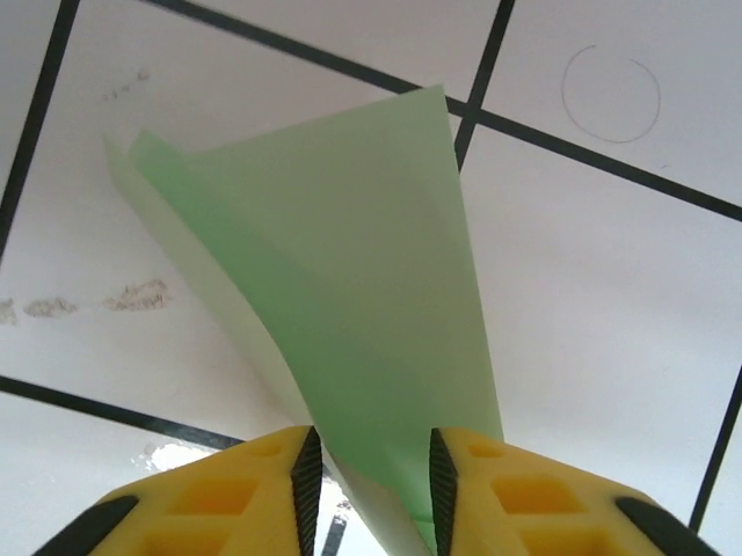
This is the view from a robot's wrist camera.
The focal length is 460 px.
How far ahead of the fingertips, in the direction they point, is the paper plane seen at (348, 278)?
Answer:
3.4 centimeters from the fingertips.
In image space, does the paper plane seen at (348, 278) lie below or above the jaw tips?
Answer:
In the photo, the paper plane seen at (348, 278) is above the jaw tips.
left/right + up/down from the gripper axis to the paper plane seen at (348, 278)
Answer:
The gripper should go 0.7 centimeters to the left and 2.2 centimeters up.
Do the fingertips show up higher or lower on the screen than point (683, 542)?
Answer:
The fingertips are higher in the photo.
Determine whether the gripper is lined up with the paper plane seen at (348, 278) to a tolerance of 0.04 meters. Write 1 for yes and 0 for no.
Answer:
1
